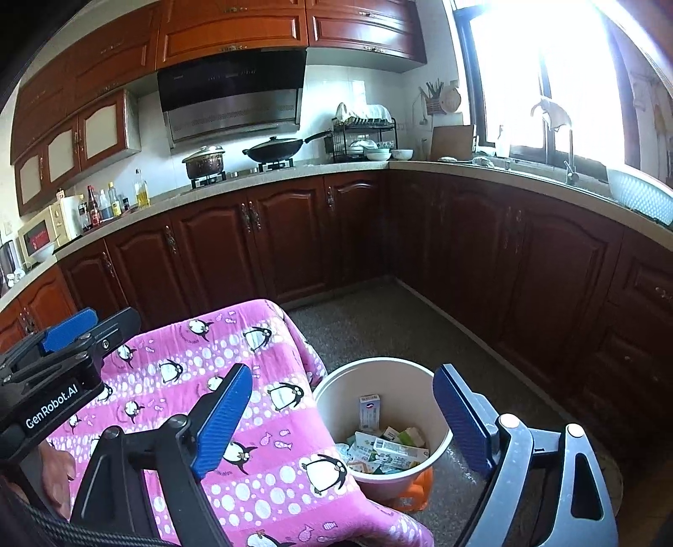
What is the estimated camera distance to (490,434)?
0.220 ft

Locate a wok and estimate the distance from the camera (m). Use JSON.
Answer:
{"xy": [274, 152], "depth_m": 1.249}

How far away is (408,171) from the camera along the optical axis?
1.19m

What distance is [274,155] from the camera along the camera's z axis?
126.6 centimetres

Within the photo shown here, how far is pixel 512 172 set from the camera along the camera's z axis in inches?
26.42

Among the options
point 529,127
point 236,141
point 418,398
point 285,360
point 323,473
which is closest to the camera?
point 323,473

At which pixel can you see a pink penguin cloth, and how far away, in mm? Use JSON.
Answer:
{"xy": [269, 425], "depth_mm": 320}

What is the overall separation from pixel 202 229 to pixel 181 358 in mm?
898

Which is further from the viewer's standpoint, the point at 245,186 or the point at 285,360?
the point at 245,186

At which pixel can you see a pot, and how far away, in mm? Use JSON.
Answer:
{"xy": [205, 162], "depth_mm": 1111}

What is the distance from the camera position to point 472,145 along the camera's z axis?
125.9 cm

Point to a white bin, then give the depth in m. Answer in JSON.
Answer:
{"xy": [332, 400], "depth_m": 0.514}

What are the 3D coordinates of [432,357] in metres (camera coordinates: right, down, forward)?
(0.427, 0.264, 1.118)

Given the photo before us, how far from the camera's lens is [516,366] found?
881mm

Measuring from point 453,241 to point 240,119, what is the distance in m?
1.48

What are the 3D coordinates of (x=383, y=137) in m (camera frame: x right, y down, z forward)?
(0.357, -1.287, 1.756)

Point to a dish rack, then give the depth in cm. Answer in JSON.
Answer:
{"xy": [364, 135], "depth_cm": 164.9}

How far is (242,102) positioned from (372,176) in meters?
0.97

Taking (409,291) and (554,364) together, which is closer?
(554,364)

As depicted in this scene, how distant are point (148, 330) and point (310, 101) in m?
1.85

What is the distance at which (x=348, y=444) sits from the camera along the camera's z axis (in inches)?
21.51

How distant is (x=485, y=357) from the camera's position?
1.04 metres
